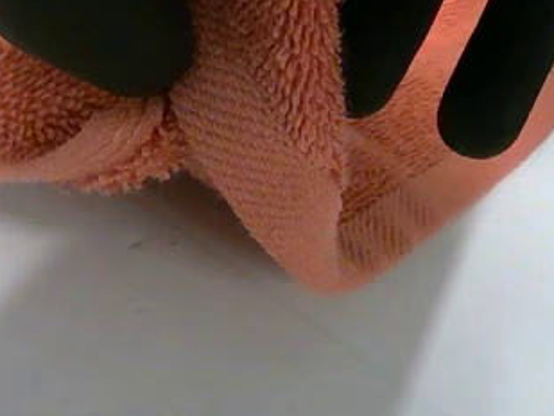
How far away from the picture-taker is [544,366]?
6.76 inches

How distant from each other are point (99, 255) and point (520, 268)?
111 millimetres

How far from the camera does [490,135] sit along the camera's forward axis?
123 mm

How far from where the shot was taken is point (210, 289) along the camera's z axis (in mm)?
151

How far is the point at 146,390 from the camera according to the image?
0.13 meters

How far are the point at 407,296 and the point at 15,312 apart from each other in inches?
3.46

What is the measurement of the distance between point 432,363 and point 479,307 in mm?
24

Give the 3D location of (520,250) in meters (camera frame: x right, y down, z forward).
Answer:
(0.067, 0.011, 0.196)

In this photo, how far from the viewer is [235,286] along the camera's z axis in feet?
0.51

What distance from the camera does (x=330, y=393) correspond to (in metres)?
0.15

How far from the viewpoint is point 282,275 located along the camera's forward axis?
16.0cm

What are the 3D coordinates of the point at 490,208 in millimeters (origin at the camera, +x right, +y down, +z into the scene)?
(61, 0, 203)

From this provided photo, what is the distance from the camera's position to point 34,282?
0.14 metres

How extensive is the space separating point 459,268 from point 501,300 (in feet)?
0.04

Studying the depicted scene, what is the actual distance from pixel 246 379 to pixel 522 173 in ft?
0.40

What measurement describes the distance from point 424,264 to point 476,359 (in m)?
0.03

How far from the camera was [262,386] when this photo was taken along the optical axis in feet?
0.47

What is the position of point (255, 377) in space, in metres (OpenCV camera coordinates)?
(-0.004, 0.033, 0.143)
